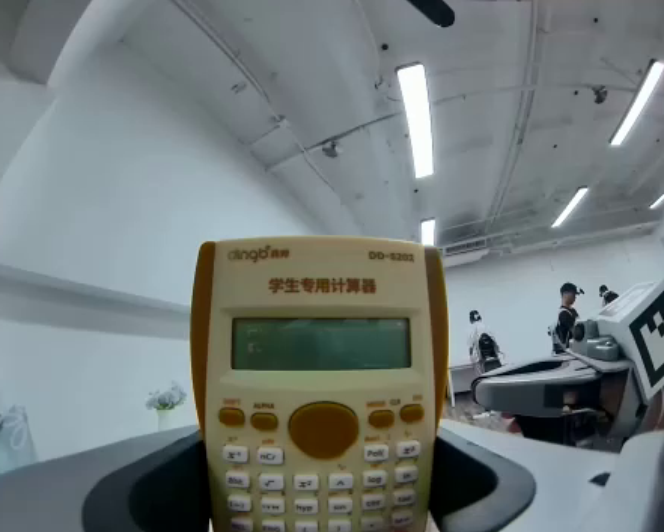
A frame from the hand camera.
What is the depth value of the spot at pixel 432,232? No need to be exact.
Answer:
399 cm.
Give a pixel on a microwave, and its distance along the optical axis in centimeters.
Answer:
I can't see the microwave here.
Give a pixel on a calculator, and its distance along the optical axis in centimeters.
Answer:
321,434, 7 cm
